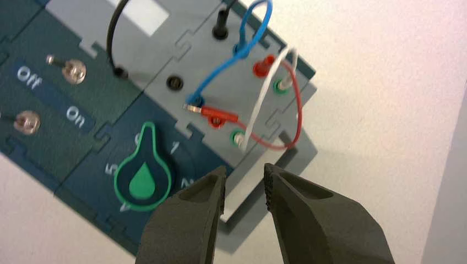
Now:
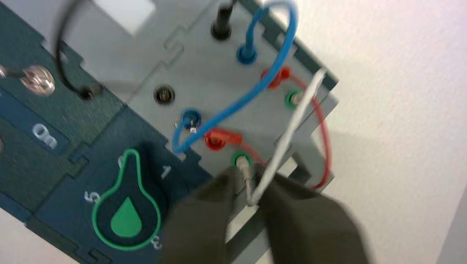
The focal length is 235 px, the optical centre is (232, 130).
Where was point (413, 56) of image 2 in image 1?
[384, 61]
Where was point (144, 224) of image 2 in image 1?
[157, 186]
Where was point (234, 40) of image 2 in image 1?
[231, 39]
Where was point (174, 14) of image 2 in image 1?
[183, 20]
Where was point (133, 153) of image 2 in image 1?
[150, 125]
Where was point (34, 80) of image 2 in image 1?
[71, 70]
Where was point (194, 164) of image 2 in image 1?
[198, 140]
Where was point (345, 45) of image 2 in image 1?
[325, 52]
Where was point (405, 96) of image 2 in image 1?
[380, 95]
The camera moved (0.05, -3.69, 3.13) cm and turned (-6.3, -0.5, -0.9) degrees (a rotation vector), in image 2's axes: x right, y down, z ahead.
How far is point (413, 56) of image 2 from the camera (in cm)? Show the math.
Match in image 1: (384, 61)
Lens distortion: small
Without the rotation = (384, 61) rotated by (6.3, 0.5, 0.9) degrees = (394, 34)
Parallax in y = 34 - 56 = -22 px
Pixels from centre = 34 - 130 = -96 px
Depth = (focal length * move down - pixels from centre * move ahead) / parallax = (235 * (-3.69) - (-96) * 3.13) / (-22) = (-867.15 - (-300.48)) / (-22) = -566.67 / (-22) = 25.8 cm
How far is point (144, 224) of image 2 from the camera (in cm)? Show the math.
Match in image 1: (157, 186)
Lens distortion: small
Without the rotation = (157, 186) rotated by (6.3, 0.5, 0.9) degrees = (160, 158)
Parallax in y = 158 - 224 = -66 px
Pixels from centre = 158 - 130 = 28 px
Depth = (focal length * move down - pixels from centre * move ahead) / parallax = (235 * (-3.69) - 28 * 3.13) / (-66) = (-867.15 - 87.64) / (-66) = -954.79 / (-66) = 14.5 cm
